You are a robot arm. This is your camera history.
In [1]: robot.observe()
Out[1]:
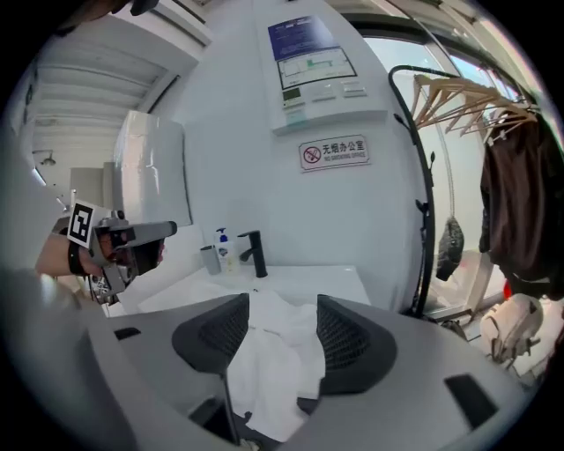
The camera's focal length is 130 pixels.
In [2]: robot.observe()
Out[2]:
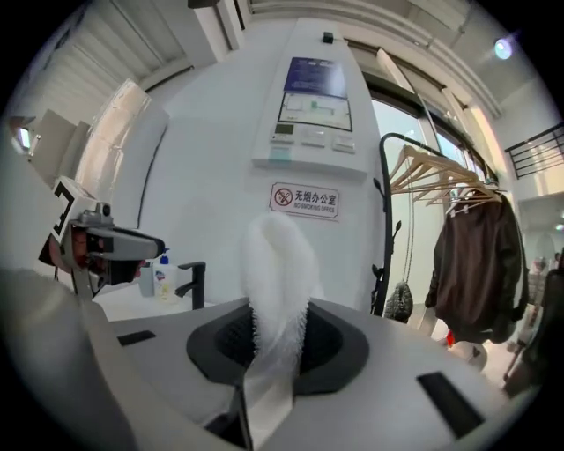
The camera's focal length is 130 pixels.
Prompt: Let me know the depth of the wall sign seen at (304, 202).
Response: Its depth is about 462mm.

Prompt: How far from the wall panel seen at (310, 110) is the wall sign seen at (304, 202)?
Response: 394mm or so.

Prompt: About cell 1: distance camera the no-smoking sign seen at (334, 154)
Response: About 421mm.

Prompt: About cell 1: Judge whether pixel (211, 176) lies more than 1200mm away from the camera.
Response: no

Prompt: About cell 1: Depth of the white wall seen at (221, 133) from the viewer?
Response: Its depth is about 543mm.

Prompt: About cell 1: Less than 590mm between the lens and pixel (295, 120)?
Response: yes

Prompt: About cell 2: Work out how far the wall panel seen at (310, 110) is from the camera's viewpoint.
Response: Roughly 433mm from the viewpoint.

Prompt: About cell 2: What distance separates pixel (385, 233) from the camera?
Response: 368mm or so.

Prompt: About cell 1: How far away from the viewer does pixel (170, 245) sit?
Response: Somewhere near 503mm.

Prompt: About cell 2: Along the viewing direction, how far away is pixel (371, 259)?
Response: Around 408mm.

